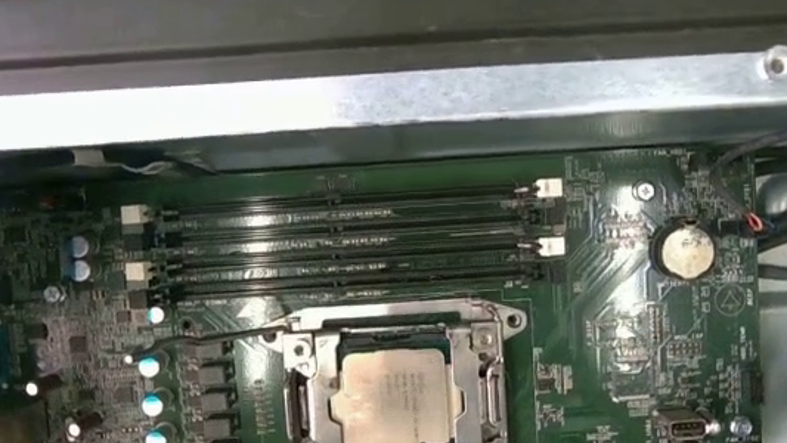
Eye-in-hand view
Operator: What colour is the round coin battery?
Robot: Silver
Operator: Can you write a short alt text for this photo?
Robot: The inside of a computer, seen from above, with its main electronics exposed.
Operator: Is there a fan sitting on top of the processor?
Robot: No, its top is uncovered.
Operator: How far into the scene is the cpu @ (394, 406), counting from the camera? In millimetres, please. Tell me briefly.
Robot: Maybe 222 mm.
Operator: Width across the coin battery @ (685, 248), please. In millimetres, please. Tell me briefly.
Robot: My estimate is 24 mm.
